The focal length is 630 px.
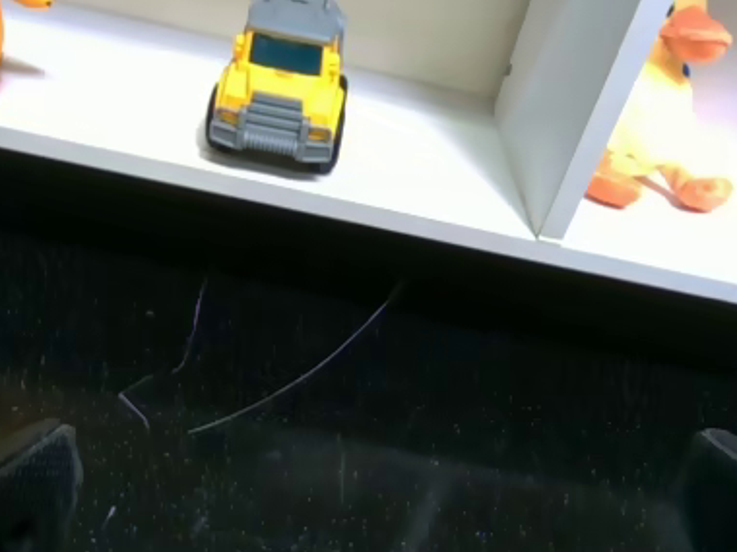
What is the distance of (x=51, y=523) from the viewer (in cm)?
9.1

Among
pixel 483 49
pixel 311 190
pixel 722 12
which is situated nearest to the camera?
pixel 311 190

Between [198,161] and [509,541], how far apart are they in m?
0.218

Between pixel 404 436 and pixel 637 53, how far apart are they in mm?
196

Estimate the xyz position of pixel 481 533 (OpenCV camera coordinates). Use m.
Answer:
(0.048, 0.109, 0.268)

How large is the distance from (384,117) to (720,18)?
21.1 centimetres

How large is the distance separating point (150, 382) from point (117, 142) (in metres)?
0.114

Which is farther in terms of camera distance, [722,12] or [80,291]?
[722,12]

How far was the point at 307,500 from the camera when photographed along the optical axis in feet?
0.859

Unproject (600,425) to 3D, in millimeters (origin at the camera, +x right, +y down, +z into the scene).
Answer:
(124, 80, 341)

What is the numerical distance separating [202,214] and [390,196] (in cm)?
17.1

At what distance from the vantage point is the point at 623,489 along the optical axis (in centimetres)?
30.7

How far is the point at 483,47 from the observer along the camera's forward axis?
17.21 inches

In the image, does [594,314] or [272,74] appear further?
[594,314]

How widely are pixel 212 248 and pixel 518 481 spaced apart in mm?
224

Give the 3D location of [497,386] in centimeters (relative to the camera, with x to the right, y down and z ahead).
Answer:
(7.0, 6.0, 34.7)

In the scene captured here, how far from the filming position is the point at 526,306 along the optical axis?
0.418 metres

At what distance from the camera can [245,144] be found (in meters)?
0.279

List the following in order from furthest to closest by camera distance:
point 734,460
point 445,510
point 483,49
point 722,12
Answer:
point 483,49
point 722,12
point 445,510
point 734,460

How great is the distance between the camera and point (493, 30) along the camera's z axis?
43.0cm

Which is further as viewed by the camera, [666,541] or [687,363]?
[687,363]

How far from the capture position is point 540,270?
0.356 metres

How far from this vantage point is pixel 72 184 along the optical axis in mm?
416
